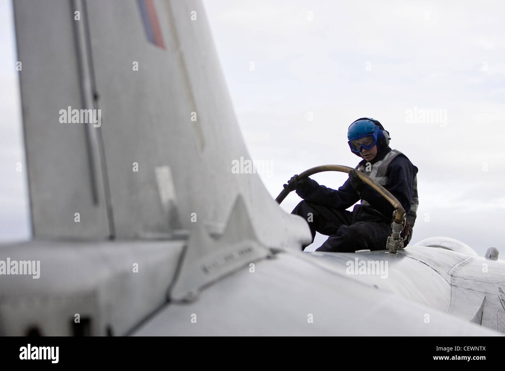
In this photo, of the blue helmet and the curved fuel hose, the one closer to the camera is the curved fuel hose.
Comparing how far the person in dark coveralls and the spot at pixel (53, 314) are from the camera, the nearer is the spot at pixel (53, 314).
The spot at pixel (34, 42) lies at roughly 242 cm from the camera.
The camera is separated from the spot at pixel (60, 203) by 241 cm.
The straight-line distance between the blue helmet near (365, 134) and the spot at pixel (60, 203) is 261 cm.
